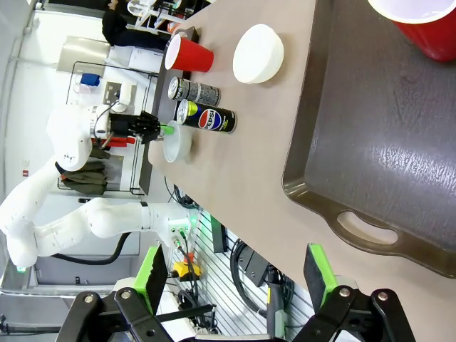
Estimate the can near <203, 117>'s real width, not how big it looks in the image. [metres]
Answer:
0.048 m
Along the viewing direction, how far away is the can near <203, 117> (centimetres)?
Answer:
48.9 cm
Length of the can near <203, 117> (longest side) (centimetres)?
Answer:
12.5 cm
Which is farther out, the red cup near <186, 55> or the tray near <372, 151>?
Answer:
the red cup
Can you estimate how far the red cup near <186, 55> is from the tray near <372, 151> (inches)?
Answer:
19.7 in
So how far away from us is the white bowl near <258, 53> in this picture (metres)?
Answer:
0.401 m
